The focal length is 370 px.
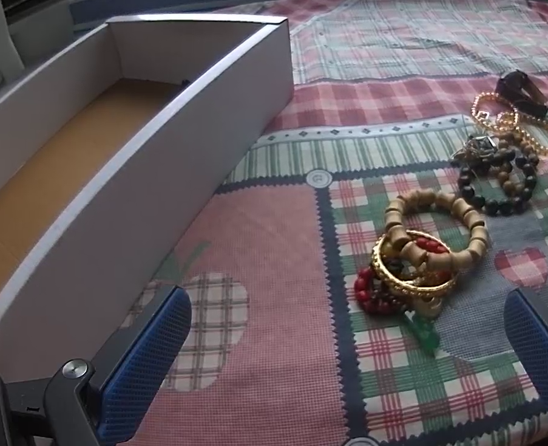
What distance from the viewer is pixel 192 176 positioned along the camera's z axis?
1.013 feet

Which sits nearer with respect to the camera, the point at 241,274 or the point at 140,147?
the point at 140,147

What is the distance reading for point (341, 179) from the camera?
1.102 feet

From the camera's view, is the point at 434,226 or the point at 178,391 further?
the point at 434,226

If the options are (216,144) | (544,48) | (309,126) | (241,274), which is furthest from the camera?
(544,48)

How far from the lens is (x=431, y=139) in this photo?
35.1cm

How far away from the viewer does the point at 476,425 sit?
179 millimetres

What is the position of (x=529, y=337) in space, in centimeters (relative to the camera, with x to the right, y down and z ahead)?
(6.8, 3.4, 8.3)

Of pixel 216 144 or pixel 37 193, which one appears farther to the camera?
pixel 37 193

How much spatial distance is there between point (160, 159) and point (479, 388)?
0.266 m

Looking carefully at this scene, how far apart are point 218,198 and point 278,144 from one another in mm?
85

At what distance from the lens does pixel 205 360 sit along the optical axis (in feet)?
0.799

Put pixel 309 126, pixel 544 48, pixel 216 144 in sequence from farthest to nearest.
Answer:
1. pixel 544 48
2. pixel 309 126
3. pixel 216 144

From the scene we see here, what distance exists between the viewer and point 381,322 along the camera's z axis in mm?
243

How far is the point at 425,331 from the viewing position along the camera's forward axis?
0.226 metres

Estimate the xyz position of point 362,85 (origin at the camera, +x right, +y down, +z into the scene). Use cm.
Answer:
(10.6, -16.9, 43.0)

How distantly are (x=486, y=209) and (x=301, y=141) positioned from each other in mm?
191

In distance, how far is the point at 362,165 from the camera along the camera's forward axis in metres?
0.342

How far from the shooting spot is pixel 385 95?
0.412m

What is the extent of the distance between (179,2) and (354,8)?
35.7 centimetres

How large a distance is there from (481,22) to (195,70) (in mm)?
509

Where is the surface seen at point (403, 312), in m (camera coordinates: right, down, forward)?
(0.087, 0.063, 0.241)

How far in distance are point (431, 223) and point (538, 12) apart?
0.642 m
